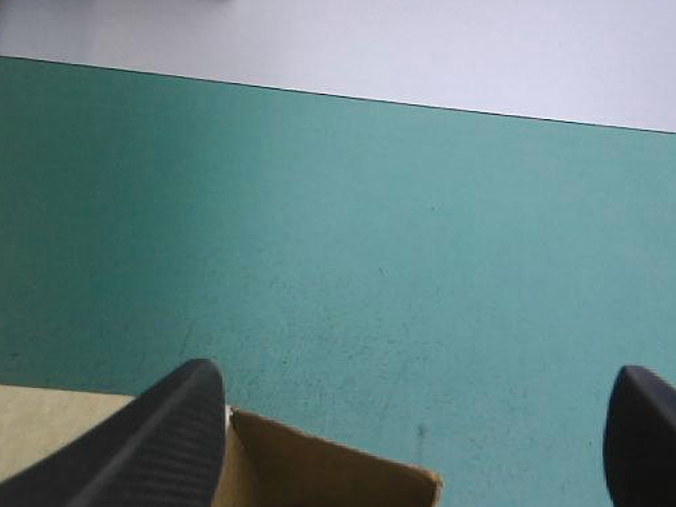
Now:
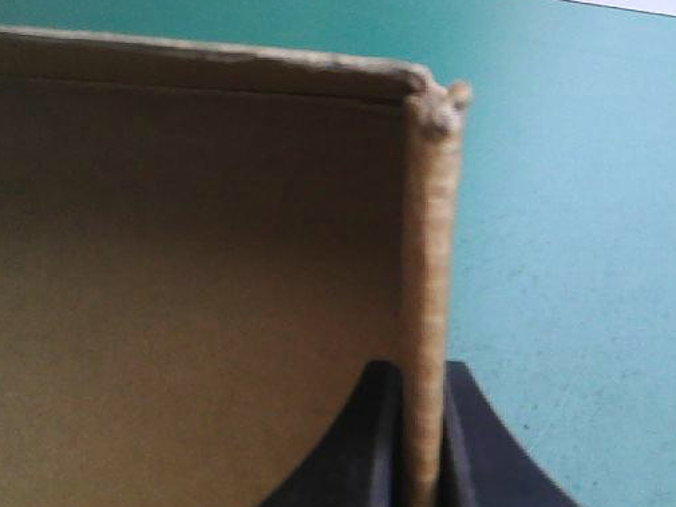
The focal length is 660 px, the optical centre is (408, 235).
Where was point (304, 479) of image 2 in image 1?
on the gripper
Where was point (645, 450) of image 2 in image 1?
[355, 364]
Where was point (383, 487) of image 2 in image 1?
on the gripper
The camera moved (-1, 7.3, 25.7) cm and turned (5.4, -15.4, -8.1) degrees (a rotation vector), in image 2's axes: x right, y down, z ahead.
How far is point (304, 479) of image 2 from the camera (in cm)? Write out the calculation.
Same point in image 1: it moves with the camera, so can't triangulate
Depth ≈ 8.1 cm
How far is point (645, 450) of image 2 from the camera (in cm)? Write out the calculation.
Same point in image 1: (355, 364)
Lens distortion: small
Corrected for the turn = (355, 364) rotated by (-5.4, 15.4, 8.1) degrees = (511, 436)
Shift in x = 511 - 645 = -134 px
Pixels from centre = 511 - 408 = 103 px
Depth = (focal length × move right - pixels from centre × move ahead) / shift = (660 × (-1) - 103 × 25.7) / (-134) = (-660 - 2647.1) / (-134) = -3307.1 / (-134) = 24.7 cm
